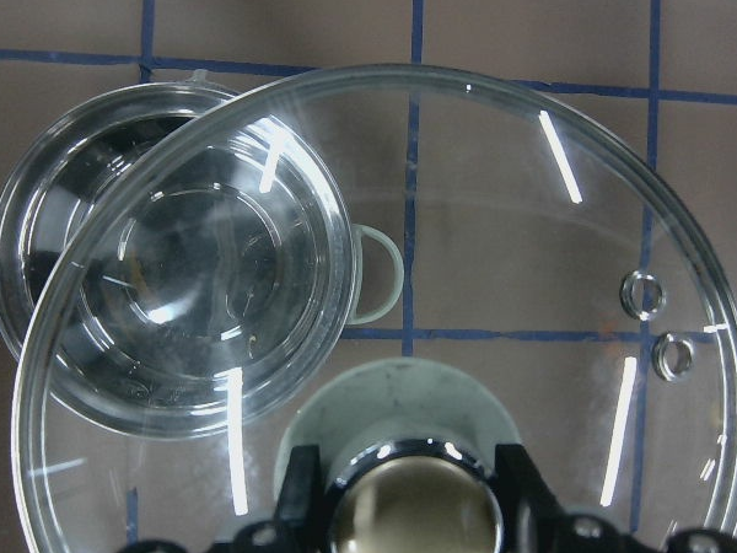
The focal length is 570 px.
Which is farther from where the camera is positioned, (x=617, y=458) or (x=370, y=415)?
(x=617, y=458)

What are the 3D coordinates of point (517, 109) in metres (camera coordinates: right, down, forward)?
(0.050, -0.056, 0.191)

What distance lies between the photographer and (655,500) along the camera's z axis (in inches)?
22.40

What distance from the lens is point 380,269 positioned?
525 mm

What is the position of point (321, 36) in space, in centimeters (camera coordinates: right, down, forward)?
(-4.3, -21.8, 51.1)

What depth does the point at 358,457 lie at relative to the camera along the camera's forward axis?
13.8 cm

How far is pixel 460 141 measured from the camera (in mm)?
490

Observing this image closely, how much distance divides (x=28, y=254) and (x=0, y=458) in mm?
228

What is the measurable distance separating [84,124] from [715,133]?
0.564 metres

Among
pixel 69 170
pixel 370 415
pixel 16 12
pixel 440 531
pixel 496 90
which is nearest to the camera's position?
pixel 440 531

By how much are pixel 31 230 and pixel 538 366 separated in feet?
1.445

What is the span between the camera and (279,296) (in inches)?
16.65

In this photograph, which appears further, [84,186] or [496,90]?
[84,186]

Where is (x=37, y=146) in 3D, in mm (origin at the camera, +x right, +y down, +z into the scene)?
(-216, -85, 369)

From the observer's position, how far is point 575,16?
1.760 feet

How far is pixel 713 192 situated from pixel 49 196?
58.6 centimetres

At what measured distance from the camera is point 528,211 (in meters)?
0.533

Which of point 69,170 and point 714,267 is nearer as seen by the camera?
point 714,267

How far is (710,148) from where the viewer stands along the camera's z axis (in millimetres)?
557

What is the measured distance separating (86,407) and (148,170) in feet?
0.784

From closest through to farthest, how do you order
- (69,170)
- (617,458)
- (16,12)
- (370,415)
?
(370,415)
(69,170)
(16,12)
(617,458)

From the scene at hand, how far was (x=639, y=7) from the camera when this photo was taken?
1.782ft

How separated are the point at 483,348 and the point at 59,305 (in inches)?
16.36
